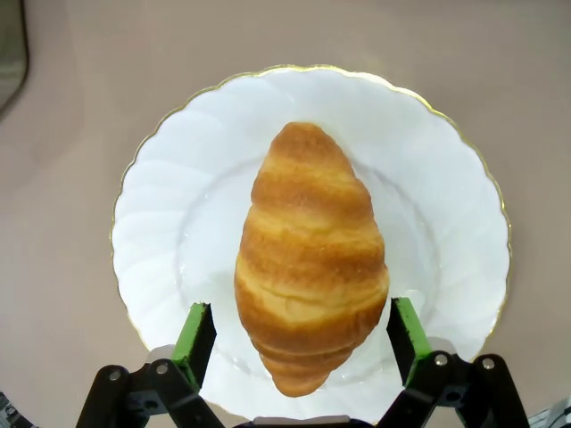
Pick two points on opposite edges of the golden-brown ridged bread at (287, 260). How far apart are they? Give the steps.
Actual span ≈ 6.2 cm
Endpoints: (235, 268), (383, 247)
Span in the image = √((383 − 235)² + (268 − 247)²) = 149 px
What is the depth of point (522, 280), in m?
0.147
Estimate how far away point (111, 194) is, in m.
0.175
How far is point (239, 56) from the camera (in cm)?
13.9
